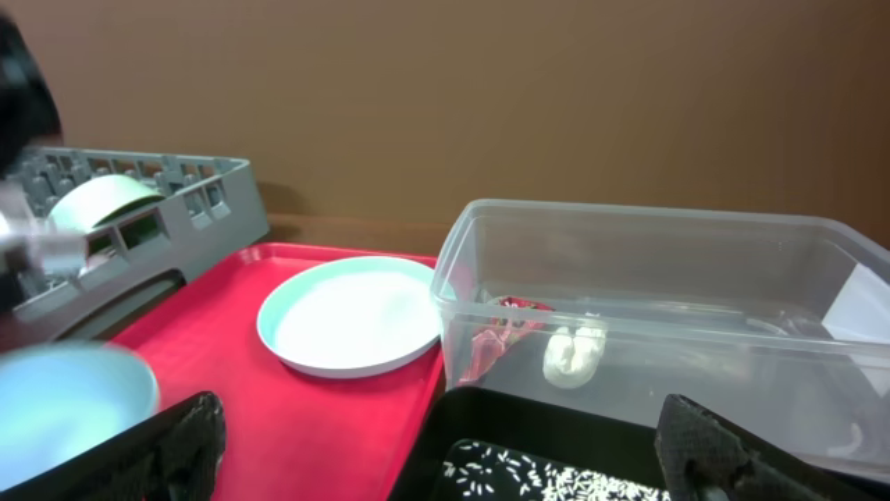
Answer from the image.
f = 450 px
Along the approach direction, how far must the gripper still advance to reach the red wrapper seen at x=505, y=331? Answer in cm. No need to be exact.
About 16cm.
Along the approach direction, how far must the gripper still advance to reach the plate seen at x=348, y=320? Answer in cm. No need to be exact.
About 30cm.
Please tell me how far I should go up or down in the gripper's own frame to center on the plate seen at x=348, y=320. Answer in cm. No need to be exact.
17cm down.
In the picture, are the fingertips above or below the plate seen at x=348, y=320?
Below.
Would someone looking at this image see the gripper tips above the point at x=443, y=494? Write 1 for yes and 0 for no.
1.
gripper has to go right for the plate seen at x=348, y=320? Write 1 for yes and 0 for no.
0
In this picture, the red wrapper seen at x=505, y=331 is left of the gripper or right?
Right.
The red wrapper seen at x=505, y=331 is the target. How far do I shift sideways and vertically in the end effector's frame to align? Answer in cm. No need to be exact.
4cm to the right and 9cm down.
